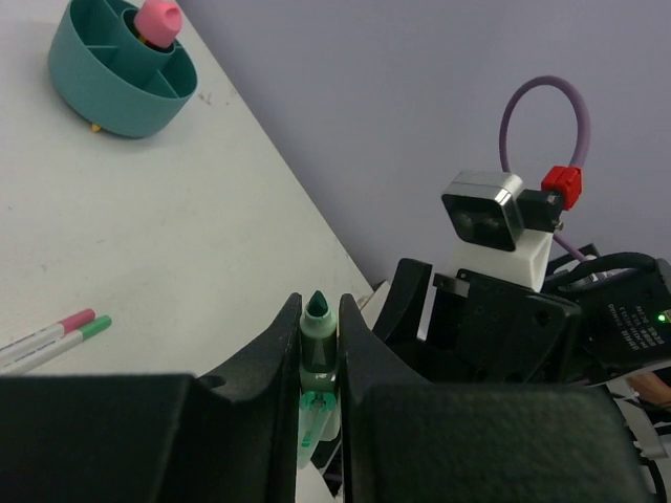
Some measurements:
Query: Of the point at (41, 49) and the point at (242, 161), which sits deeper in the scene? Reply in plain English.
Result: Of the point at (41, 49) and the point at (242, 161), the more remote from the camera is the point at (242, 161).
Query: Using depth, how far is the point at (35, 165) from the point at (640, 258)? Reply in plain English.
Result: Measured point to point, the point at (35, 165) and the point at (640, 258) are 539 mm apart.
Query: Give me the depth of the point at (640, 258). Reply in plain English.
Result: The point at (640, 258) sits 256 mm from the camera.
